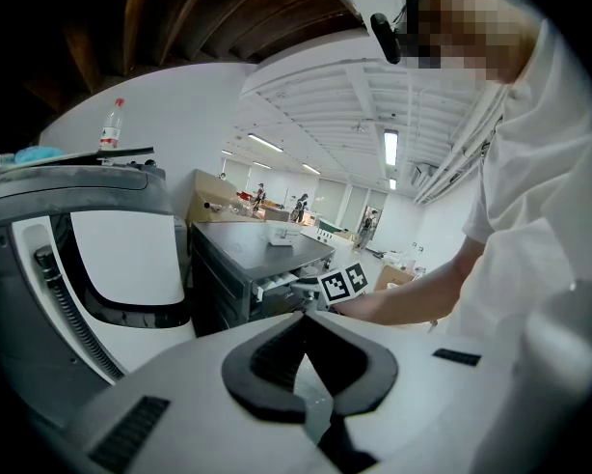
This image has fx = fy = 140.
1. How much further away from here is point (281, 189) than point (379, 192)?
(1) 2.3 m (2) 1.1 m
2
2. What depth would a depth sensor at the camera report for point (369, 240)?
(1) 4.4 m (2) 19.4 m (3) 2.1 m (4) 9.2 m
1
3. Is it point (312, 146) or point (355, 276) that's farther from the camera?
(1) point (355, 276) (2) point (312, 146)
2
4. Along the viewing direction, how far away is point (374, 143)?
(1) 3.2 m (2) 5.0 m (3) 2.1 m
3
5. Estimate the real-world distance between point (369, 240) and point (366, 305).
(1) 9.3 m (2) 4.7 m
2
